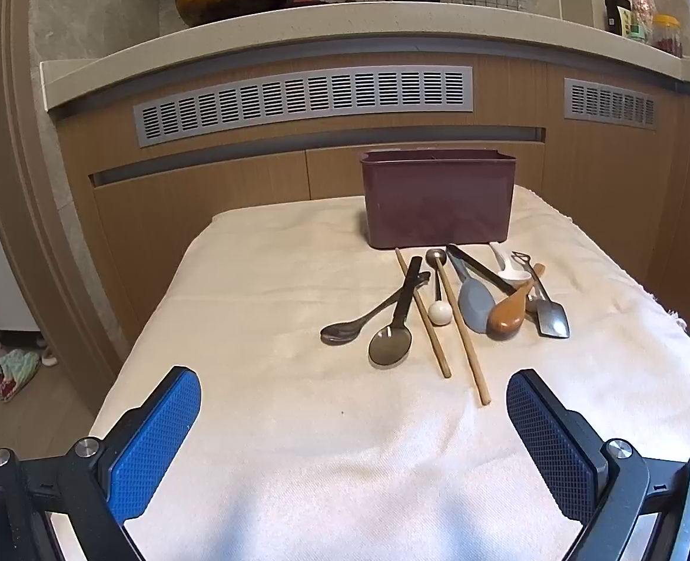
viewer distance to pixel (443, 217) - 16.0 inches
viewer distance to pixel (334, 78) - 20.1 inches
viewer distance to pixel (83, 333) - 23.9 inches
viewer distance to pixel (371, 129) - 22.1 inches
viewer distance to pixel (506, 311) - 11.2 inches
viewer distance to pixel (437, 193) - 15.4 inches
